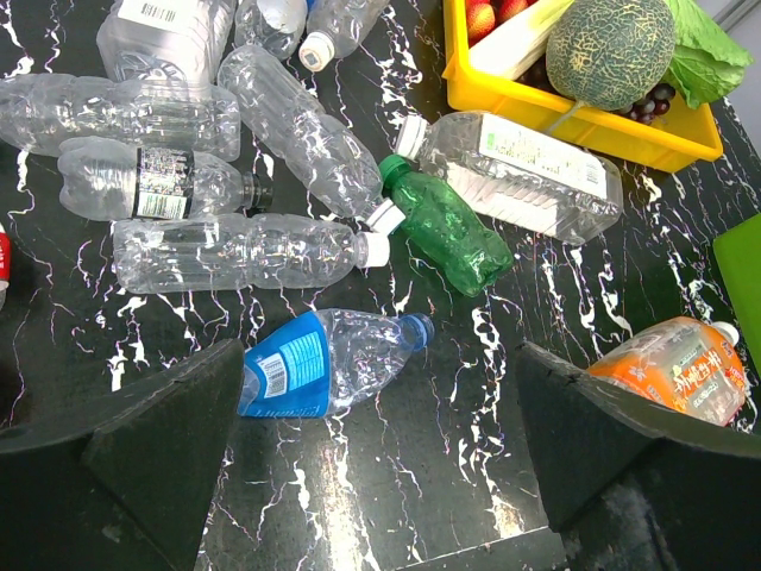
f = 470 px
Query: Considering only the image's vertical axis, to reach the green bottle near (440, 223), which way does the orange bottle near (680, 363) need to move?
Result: up
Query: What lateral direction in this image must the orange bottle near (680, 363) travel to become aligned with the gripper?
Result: left
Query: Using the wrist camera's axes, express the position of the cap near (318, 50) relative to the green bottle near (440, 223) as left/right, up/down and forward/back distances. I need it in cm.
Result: 11.7 centimetres to the left, 17.9 centimetres up, 4.0 centimetres forward
